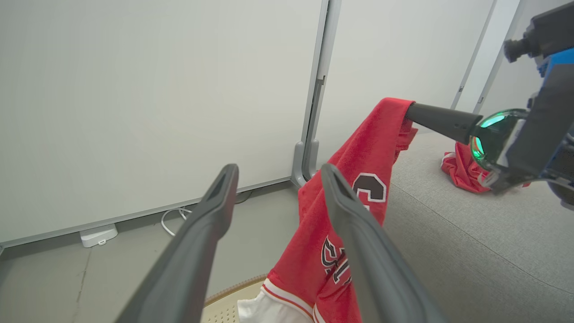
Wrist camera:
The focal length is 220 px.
### What depth does the camera see the point at (191, 87) at? Measure in cm.
60.1 centimetres

### What depth does the camera see the point at (141, 168) at? Measure in cm.
62.7 centimetres

### What depth does the camera see the point at (502, 289) at? Measure in cm.
31.1 centimetres

### What depth does the camera see the point at (526, 143) at? Measure in cm.
11.9 centimetres

### What depth does the camera see the point at (529, 140) at? Measure in cm.
11.8 centimetres

